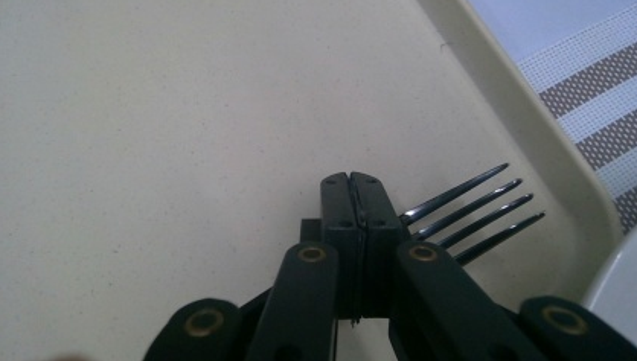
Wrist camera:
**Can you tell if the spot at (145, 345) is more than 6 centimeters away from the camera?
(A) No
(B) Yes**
(B)

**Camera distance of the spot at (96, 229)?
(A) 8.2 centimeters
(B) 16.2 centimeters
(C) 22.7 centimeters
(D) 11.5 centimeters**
(D)

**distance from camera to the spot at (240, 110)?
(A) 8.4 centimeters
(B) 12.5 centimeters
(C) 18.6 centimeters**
(B)

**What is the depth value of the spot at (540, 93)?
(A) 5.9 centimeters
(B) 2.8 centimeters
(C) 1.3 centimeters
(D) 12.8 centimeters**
(D)

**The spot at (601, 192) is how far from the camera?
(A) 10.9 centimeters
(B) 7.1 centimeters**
(A)

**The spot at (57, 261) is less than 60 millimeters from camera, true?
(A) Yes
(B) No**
(B)

